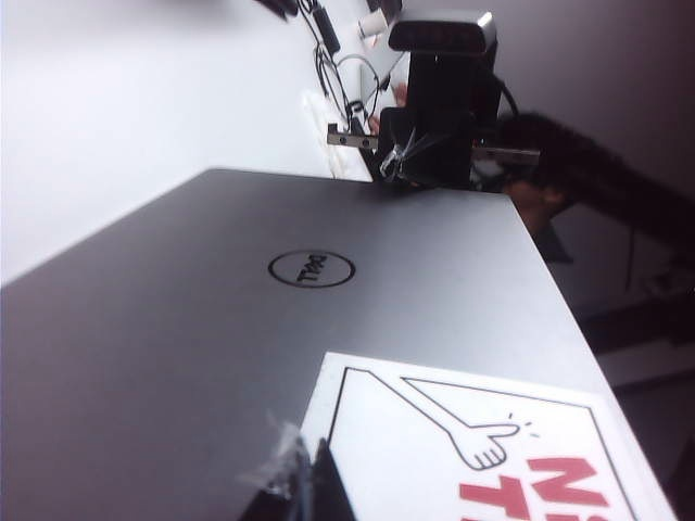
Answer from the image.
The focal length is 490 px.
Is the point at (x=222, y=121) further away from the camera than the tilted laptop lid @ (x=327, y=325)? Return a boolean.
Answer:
True
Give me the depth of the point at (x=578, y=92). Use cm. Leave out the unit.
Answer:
188.7
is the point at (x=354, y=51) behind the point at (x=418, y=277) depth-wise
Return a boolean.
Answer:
True
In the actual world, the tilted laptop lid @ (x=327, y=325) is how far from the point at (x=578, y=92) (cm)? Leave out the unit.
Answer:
203.3
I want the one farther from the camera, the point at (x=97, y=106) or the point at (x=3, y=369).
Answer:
point at (x=97, y=106)
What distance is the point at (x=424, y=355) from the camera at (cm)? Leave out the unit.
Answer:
15.2
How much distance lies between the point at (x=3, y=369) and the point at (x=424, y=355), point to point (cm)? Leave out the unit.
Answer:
12.1
